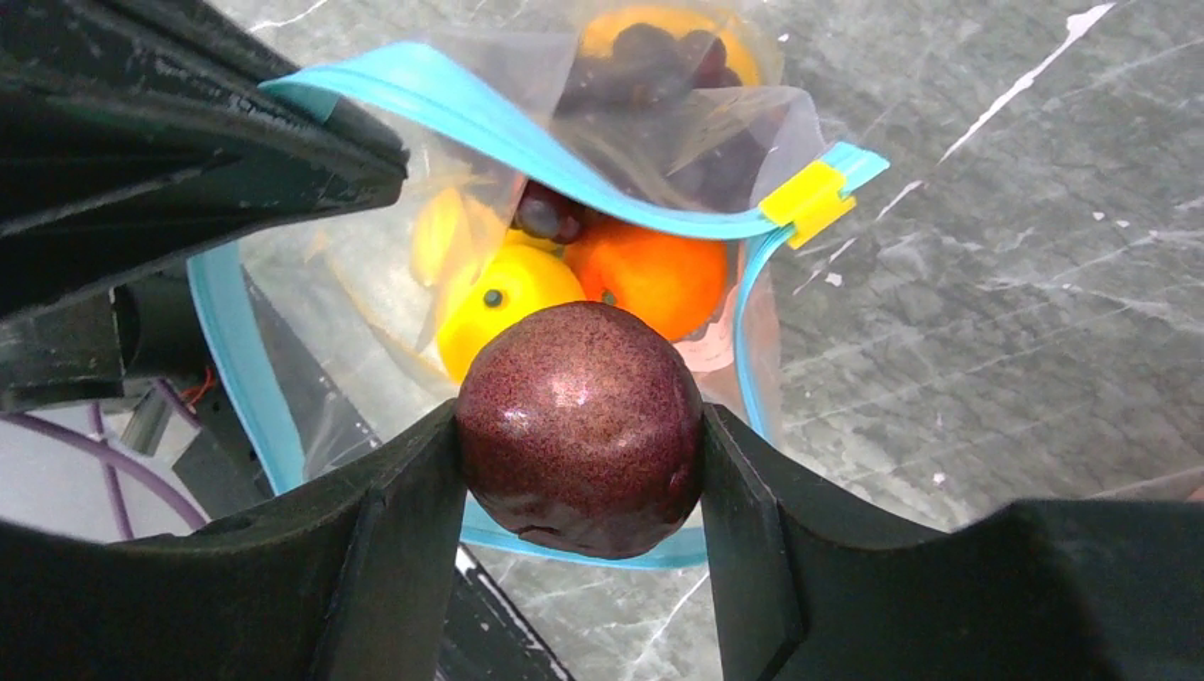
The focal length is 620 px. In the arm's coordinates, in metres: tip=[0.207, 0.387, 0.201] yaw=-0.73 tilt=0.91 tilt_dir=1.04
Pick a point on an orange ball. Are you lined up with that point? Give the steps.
Orange ball: at (653, 273)
Going straight down, the gripper lands at: (589, 414)
Gap right in the image ≈ -0.005 m (as if seen from straight overhead; perspective puts the point's pixel right of the landing spot)
Gap up in the image ≈ 0.048 m
Image right, in the arm's axes = (cos(yaw), sin(yaw)) = (cos(-0.73), sin(-0.73)) = (0.745, -0.667)
Image up, in the arm's axes = (-sin(yaw), cos(yaw)) = (0.667, 0.745)
Move = gap right * image right + gap up * image up = -0.005 * (0.745, -0.667) + 0.048 * (0.667, 0.745) = (0.028, 0.039) m
Target = tip + move = (0.207, 0.387) + (0.028, 0.039) = (0.235, 0.426) m
Length of the move = sqrt(0.028^2 + 0.039^2) = 0.048 m
Lined up (within 0.02 m)? 0.048 >= 0.02, so no
